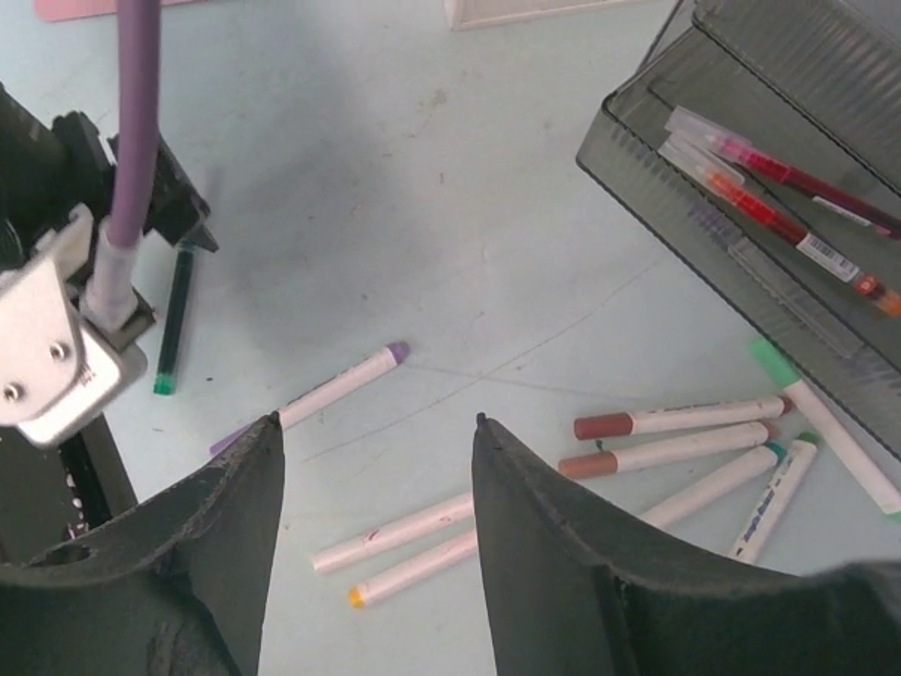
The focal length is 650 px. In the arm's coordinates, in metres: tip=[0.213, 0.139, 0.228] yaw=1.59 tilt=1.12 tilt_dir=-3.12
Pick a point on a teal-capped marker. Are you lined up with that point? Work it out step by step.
Teal-capped marker: at (812, 411)
Where the gripper would land, going straight down: (383, 475)
Offset right in the image ≈ 0.243 m
Offset up in the image ≈ 0.034 m
Image right, in the arm's axes = (cos(yaw), sin(yaw)) = (cos(1.59), sin(1.59)) = (-0.019, 1.000)
Image up, in the arm's axes = (-sin(yaw), cos(yaw)) = (-1.000, -0.019)
Move = offset right * image right + offset up * image up = 0.243 * (-0.019, 1.000) + 0.034 * (-1.000, -0.019) = (-0.039, 0.242) m
New position = tip + move = (0.213, 0.139) + (-0.039, 0.242) = (0.174, 0.381) m
Length of the move = sqrt((-0.039)^2 + 0.242^2) = 0.245 m
Lined up (within 0.02 m)? 0.245 >= 0.02, so no
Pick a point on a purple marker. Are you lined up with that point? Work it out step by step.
Purple marker: at (394, 354)
Where the gripper would land, going straight down: (383, 475)
Offset right in the image ≈ 0.006 m
Offset up in the image ≈ 0.068 m
Image right, in the arm's axes = (cos(yaw), sin(yaw)) = (cos(1.59), sin(1.59)) = (-0.019, 1.000)
Image up, in the arm's axes = (-sin(yaw), cos(yaw)) = (-1.000, -0.019)
Move = offset right * image right + offset up * image up = 0.006 * (-0.019, 1.000) + 0.068 * (-1.000, -0.019) = (-0.068, 0.005) m
New position = tip + move = (0.213, 0.139) + (-0.068, 0.005) = (0.145, 0.144) m
Length of the move = sqrt((-0.068)^2 + 0.005^2) = 0.068 m
Lined up (within 0.02 m)? 0.068 >= 0.02, so no
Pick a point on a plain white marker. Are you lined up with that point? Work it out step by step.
Plain white marker: at (403, 530)
Where the gripper would land, going straight down: (383, 475)
Offset right in the image ≈ 0.010 m
Offset up in the image ≈ -0.029 m
Image right, in the arm's axes = (cos(yaw), sin(yaw)) = (cos(1.59), sin(1.59)) = (-0.019, 1.000)
Image up, in the arm's axes = (-sin(yaw), cos(yaw)) = (-1.000, -0.019)
Move = offset right * image right + offset up * image up = 0.010 * (-0.019, 1.000) + (-0.029) * (-1.000, -0.019) = (0.029, 0.011) m
New position = tip + move = (0.213, 0.139) + (0.029, 0.011) = (0.242, 0.150) m
Length of the move = sqrt(0.029^2 + 0.011^2) = 0.031 m
Lined up (within 0.02 m)? 0.031 >= 0.02, so no
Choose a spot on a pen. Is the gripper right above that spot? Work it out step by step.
Pen: at (767, 217)
Where the gripper would land, going straight down: (383, 475)
Offset right in the image ≈ 0.193 m
Offset up in the image ≈ 0.123 m
Image right, in the arm's axes = (cos(yaw), sin(yaw)) = (cos(1.59), sin(1.59)) = (-0.019, 1.000)
Image up, in the arm's axes = (-sin(yaw), cos(yaw)) = (-1.000, -0.019)
Move = offset right * image right + offset up * image up = 0.193 * (-0.019, 1.000) + 0.123 * (-1.000, -0.019) = (-0.127, 0.191) m
New position = tip + move = (0.213, 0.139) + (-0.127, 0.191) = (0.086, 0.330) m
Length of the move = sqrt((-0.127)^2 + 0.191^2) = 0.229 m
Lined up (within 0.02 m)? 0.229 >= 0.02, so no
